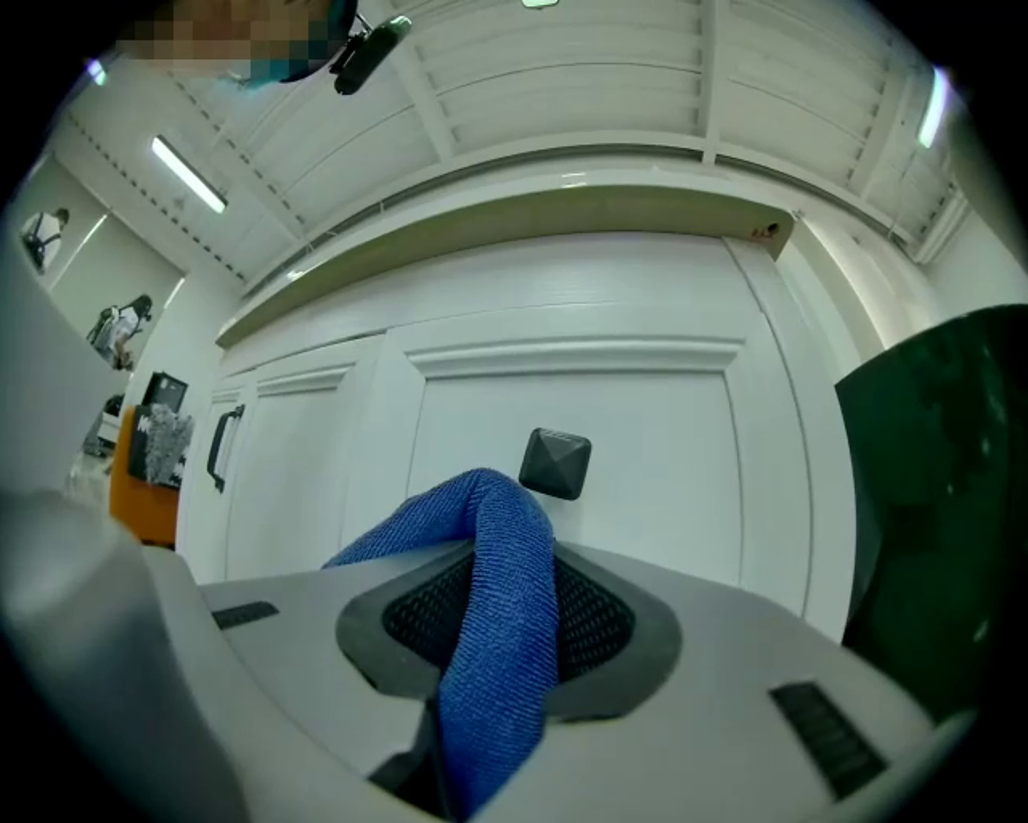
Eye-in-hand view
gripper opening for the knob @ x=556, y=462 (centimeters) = 2.9
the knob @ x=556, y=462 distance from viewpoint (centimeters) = 10.5
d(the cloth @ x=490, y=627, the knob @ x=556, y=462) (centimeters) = 6.9
